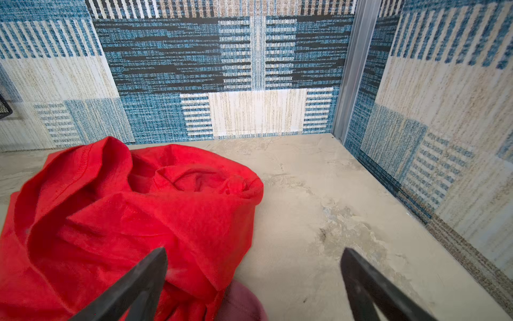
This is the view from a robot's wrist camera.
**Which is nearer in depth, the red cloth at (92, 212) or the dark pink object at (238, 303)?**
The red cloth.

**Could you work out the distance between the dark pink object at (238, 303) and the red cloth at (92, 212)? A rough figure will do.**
~15 cm.

